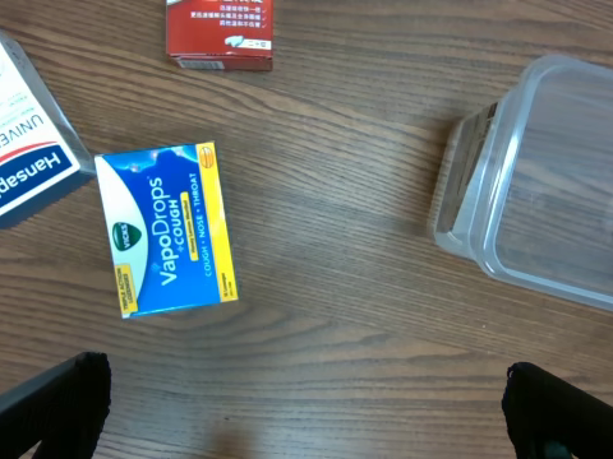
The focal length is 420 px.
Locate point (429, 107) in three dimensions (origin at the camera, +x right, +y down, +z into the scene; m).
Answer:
(0.097, -0.096, 0.326)

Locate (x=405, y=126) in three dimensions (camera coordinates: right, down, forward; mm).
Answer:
(77, -80, 325)

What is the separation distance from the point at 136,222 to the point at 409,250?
0.669 ft

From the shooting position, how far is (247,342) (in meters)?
0.32

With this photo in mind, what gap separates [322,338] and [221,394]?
8.9 centimetres

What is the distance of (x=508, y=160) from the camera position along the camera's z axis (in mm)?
235

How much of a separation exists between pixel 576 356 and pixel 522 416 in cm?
32.8

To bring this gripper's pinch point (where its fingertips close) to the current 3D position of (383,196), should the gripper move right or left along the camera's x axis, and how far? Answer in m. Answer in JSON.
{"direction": "right", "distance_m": 0.062}

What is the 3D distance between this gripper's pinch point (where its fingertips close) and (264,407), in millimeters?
254

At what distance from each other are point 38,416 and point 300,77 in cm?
28.8

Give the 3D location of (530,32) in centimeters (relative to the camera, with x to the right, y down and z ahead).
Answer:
(18.1, -15.9, 33.3)

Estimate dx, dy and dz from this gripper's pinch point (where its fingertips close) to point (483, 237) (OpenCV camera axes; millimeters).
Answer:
(103, -29, 144)

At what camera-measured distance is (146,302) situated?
28.1 cm

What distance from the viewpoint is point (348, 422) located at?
332 millimetres

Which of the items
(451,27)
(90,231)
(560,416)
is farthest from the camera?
(451,27)

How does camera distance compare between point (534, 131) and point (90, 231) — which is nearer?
point (90, 231)

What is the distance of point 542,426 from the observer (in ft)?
0.27

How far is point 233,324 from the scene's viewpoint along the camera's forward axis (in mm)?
318

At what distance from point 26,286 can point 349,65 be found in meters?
0.29

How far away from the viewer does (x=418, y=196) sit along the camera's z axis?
329mm

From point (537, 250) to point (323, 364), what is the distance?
0.20 meters

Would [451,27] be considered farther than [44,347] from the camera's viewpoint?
Yes

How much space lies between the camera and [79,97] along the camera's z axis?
0.978ft

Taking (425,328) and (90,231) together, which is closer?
(90,231)

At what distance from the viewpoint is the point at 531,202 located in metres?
0.34

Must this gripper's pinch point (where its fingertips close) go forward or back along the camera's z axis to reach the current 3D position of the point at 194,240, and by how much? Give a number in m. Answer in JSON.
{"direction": "forward", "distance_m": 0.188}

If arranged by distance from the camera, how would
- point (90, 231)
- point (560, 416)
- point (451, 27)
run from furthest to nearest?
point (451, 27), point (90, 231), point (560, 416)
